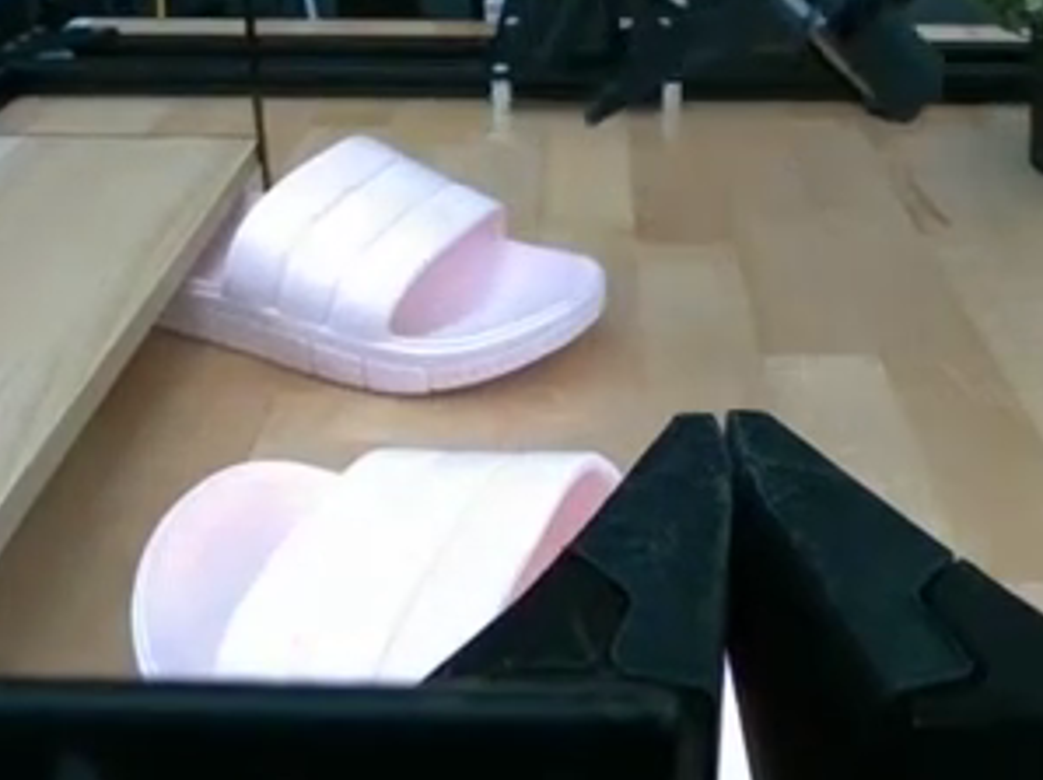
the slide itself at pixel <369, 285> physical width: 0.09 m
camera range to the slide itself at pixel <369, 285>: 0.42 m
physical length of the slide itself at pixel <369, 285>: 0.14 m
